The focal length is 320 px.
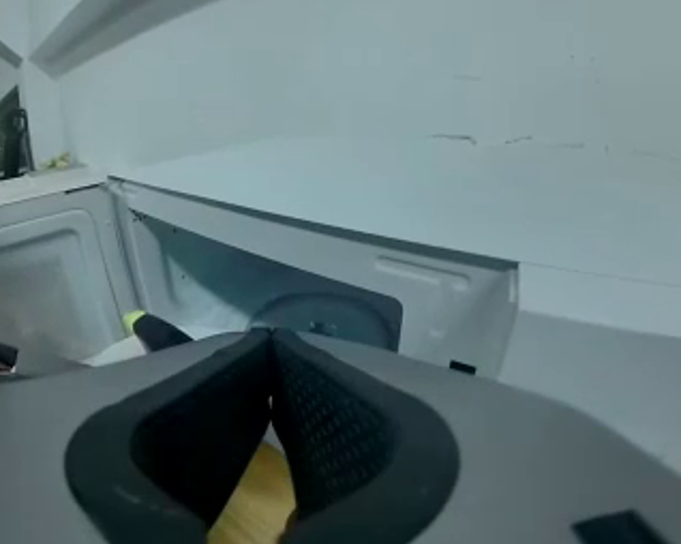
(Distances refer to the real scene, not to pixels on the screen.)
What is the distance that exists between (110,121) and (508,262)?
1515 millimetres

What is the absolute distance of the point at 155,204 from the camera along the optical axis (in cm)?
24.0

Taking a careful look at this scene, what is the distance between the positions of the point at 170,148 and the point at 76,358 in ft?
2.679

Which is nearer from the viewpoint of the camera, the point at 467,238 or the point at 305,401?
the point at 305,401

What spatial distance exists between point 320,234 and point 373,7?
535mm

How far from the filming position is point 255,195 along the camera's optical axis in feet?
0.650

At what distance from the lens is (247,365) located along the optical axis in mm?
97

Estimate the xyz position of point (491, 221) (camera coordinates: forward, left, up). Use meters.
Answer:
(0.158, -0.075, 0.022)

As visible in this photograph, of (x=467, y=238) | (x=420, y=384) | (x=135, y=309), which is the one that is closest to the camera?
(x=420, y=384)

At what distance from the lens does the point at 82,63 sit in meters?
1.014

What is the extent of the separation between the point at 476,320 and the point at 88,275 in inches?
13.42

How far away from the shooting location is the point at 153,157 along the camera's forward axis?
96.2 cm

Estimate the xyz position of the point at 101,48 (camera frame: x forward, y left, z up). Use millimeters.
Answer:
(888, 994, 894)

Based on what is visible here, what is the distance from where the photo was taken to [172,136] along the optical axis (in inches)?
33.95

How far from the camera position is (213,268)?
437mm

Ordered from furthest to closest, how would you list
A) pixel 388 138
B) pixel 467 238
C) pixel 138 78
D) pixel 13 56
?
pixel 13 56 > pixel 138 78 > pixel 388 138 > pixel 467 238

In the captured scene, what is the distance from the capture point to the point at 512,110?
45.4 cm

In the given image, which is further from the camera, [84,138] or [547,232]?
[84,138]

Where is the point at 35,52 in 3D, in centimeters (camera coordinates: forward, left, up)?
(101.3, 171.3, 113.4)

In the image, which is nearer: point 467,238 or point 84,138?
point 467,238

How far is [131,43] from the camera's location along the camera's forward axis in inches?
31.01

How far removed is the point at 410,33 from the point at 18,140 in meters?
2.310

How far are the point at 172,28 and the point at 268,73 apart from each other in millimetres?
429
